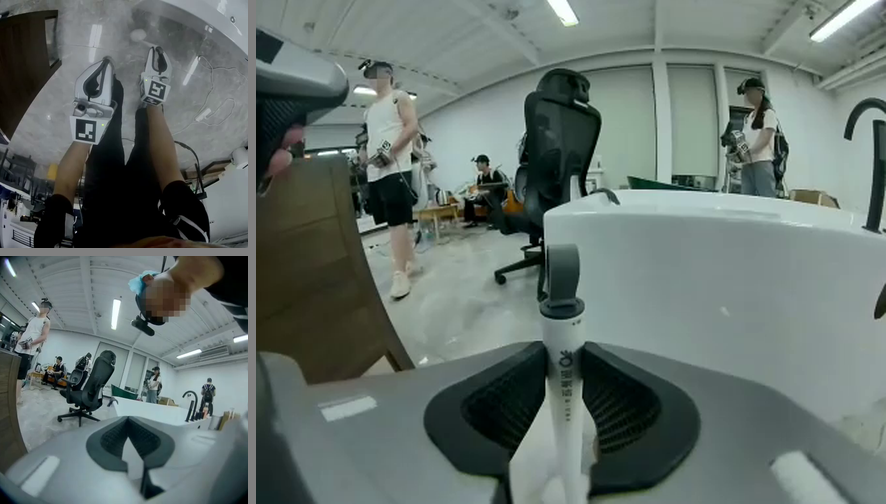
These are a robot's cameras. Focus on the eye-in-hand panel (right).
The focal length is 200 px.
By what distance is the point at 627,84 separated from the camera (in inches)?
95.09

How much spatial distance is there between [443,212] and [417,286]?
1.296 m

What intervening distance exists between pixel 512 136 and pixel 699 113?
311.4 centimetres

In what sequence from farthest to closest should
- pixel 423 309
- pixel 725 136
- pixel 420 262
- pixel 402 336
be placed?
pixel 420 262
pixel 725 136
pixel 423 309
pixel 402 336

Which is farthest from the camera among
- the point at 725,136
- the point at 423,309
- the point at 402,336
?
the point at 725,136

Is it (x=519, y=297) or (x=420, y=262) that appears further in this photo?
(x=420, y=262)

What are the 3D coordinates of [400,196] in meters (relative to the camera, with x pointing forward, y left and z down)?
(1.025, 1.107, -0.350)

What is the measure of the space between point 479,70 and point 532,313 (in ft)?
13.152

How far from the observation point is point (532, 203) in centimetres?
86.3

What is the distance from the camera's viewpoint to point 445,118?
3335 mm

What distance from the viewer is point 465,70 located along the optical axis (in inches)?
93.44

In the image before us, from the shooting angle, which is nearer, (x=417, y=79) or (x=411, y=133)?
(x=411, y=133)

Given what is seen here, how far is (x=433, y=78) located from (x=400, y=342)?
165.09 inches

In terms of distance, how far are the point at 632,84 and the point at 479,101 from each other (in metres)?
2.845

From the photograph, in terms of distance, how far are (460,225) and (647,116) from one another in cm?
340.3

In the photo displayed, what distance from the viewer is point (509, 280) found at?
1.245 m

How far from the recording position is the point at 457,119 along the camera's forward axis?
3.281 metres

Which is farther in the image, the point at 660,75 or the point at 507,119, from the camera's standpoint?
the point at 507,119

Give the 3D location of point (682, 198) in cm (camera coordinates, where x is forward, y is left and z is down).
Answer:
(74.8, -46.6, -21.4)

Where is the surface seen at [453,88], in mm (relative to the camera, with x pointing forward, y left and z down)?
(2728, 2209, -3066)

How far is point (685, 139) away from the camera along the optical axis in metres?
2.474

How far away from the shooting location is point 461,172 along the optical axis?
3.665 meters

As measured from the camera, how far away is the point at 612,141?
280.5cm
